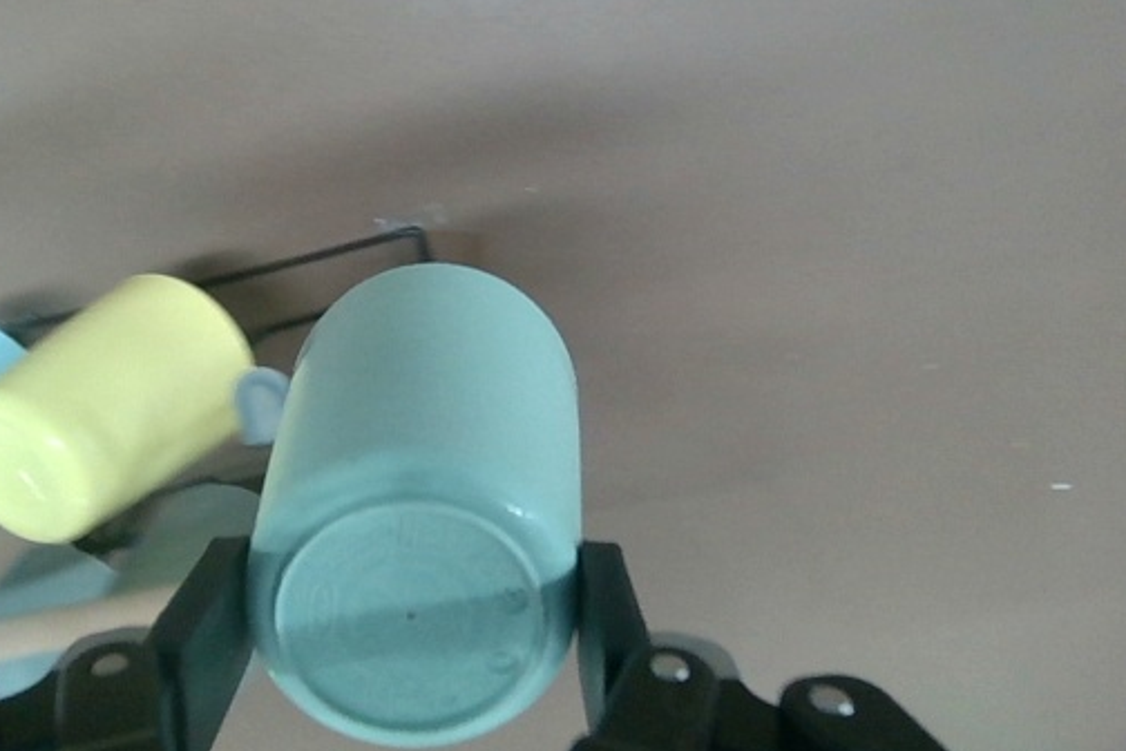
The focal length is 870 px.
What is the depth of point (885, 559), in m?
0.452
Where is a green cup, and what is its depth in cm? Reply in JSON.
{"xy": [416, 537], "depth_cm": 13.6}
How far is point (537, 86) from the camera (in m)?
0.388
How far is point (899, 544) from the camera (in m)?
0.449
